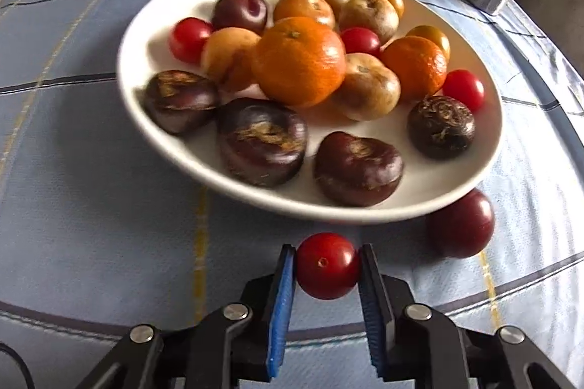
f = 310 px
Which appears later when sweeping across the photo from left to right, the cherry tomato seen at (189, 34) or the small red tomato seen at (328, 267)?
the small red tomato
To slide the small red tomato seen at (328, 267) toward the cherry tomato seen at (189, 34), which way should I push it, right or left, from the camera's view?
left
